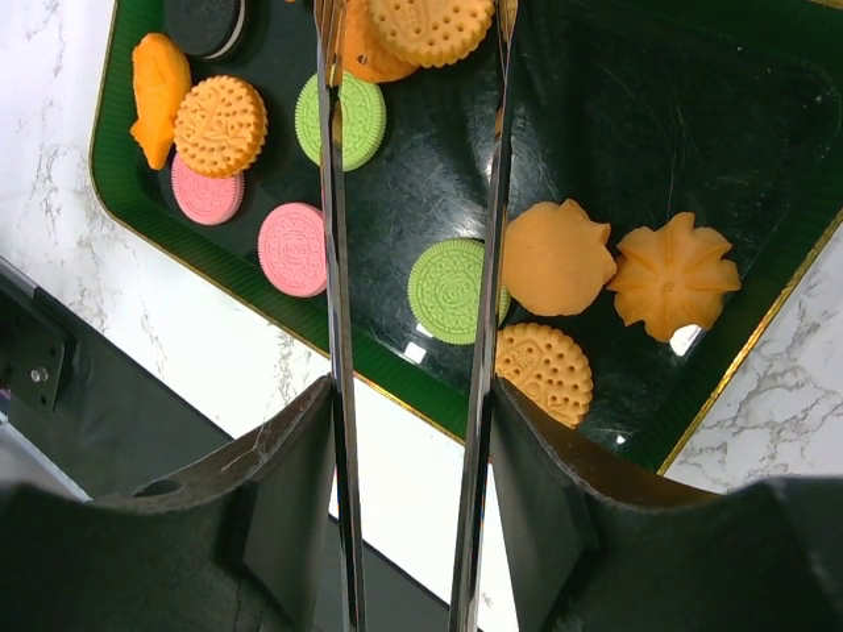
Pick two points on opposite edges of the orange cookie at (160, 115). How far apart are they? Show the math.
True size ~ 6.5 cm
Endpoints: (159, 169), (162, 34)
Size in pixels = sqrt((162 - 159)**2 + (169 - 34)**2) = 135 px
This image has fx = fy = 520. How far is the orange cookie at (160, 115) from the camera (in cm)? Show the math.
Distance = focal length * true size / size in pixels = 520 * 6.5 / 135 = 25.0 cm
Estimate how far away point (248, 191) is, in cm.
25.8
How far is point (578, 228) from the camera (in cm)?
18.3
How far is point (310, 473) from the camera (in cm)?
10.4
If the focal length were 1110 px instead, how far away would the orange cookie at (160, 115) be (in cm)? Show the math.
Distance = focal length * true size / size in pixels = 1110 * 6.5 / 135 = 53.4 cm
